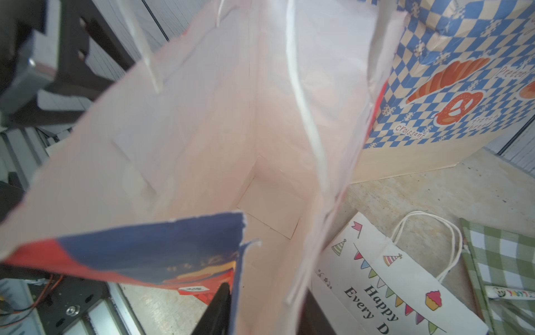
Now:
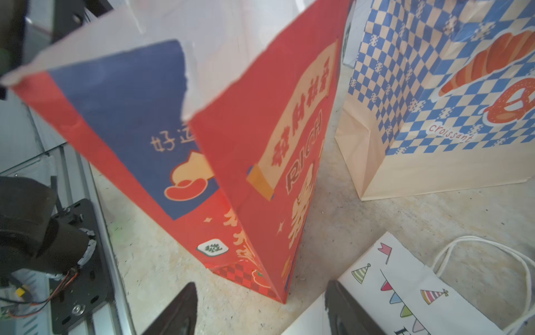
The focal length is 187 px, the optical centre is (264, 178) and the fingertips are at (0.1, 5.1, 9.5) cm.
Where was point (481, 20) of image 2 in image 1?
[441, 50]
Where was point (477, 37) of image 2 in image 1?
[437, 62]
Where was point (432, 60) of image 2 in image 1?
[403, 75]
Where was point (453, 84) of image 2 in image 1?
[416, 95]
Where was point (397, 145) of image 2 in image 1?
[370, 141]
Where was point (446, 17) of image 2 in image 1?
[417, 41]
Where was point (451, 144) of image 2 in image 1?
[409, 140]
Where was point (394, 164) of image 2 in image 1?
[366, 156]
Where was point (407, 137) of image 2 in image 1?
[379, 135]
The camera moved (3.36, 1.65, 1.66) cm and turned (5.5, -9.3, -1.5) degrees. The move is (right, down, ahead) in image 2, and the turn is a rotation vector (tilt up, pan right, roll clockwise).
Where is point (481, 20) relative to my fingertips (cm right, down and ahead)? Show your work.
In image 1: (441, 50)
Lens distortion: small
Without the rotation = (441, 50) rotated by (-5.5, 9.3, 1.5) degrees = (498, 59)
Shift in y = 59 - 20 = 39 px
Pixels from centre = 59 - 178 = -119 px
Depth = (focal length * move down - pixels from centre * move ahead) / shift = (187 * 1.65 - (-119) * 1.66) / 39 = (308.55 - (-197.54)) / 39 = 506.09 / 39 = 13.0 cm
Right of the camera ~ 15.0 cm
Down from the camera ~ -10.2 cm
From the fingertips = (right, down, depth) - fingertips = (15.0, -10.2, 13.0) - (0.1, 5.1, 9.5) = (14.9, -15.3, 3.5) cm
If I closed now, would that point be between the fingertips? no
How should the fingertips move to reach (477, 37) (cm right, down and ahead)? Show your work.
In image 1: (437, 62)
Lens distortion: small
Without the rotation = (437, 62) rotated by (-5.5, 9.3, 1.5) degrees = (494, 72)
Shift in y = 72 - 37 = 35 px
Pixels from centre = 72 - 178 = -106 px
Depth = (focal length * move down - pixels from centre * move ahead) / shift = (187 * 1.65 - (-106) * 1.66) / 35 = (308.55 - (-175.96)) / 35 = 484.51 / 35 = 13.8 cm
Right of the camera ~ 15.7 cm
Down from the camera ~ -9.7 cm
From the fingertips = (right, down, depth) - fingertips = (15.7, -9.7, 13.8) - (0.1, 5.1, 9.5) = (15.6, -14.8, 4.3) cm
If I closed now, would that point be between the fingertips? no
